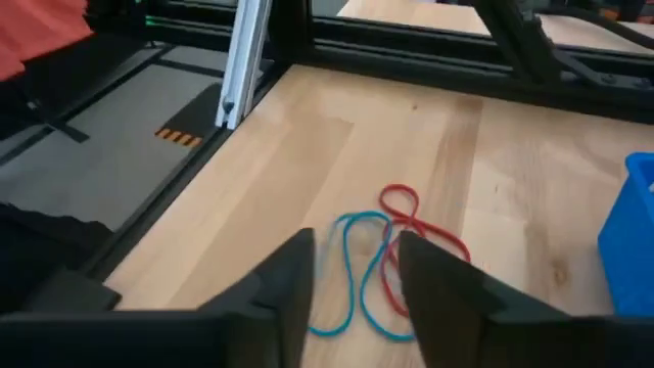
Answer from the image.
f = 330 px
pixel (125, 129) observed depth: 65 in
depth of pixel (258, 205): 9 in
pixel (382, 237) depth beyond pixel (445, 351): 5 in
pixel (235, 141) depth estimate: 10 in
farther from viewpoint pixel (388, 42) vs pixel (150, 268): pixel (388, 42)
